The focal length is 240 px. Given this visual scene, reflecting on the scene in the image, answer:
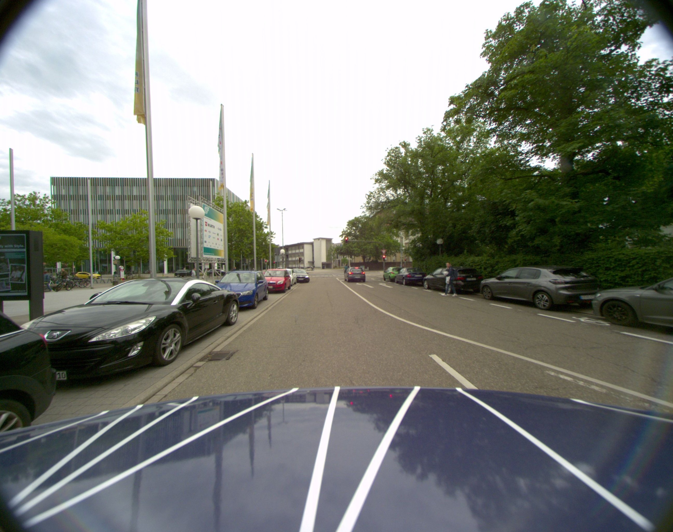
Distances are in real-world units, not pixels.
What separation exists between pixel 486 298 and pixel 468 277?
1.98 metres

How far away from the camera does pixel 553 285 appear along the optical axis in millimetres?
7497

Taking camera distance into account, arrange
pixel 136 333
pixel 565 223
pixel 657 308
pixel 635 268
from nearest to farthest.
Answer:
pixel 136 333 < pixel 657 308 < pixel 635 268 < pixel 565 223

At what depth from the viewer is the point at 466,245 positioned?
75.5 feet

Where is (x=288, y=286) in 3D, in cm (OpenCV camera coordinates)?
(-334, 122, 1591)

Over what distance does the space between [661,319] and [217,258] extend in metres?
17.6

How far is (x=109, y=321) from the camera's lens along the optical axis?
3.61 m

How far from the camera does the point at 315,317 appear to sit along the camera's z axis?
801 centimetres

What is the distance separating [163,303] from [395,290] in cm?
1249

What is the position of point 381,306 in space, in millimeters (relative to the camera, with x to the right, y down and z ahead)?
(1737, 1510, 9387)

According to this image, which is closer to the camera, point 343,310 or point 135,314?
point 135,314

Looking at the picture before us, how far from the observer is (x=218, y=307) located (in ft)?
18.6

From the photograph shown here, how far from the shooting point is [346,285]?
20.3 metres

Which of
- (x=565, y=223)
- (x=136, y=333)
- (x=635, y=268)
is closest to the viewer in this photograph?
(x=136, y=333)

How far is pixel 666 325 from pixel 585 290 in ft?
8.39

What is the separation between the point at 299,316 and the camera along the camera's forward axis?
809 cm

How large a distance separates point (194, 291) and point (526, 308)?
10769 mm

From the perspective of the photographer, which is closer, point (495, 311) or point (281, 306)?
point (495, 311)

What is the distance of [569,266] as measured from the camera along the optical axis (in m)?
9.80

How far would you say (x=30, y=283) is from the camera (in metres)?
6.40

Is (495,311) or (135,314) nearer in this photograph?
(135,314)

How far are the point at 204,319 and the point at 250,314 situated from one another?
3.90 m

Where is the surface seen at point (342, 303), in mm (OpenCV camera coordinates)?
(193, 1558, 10523)
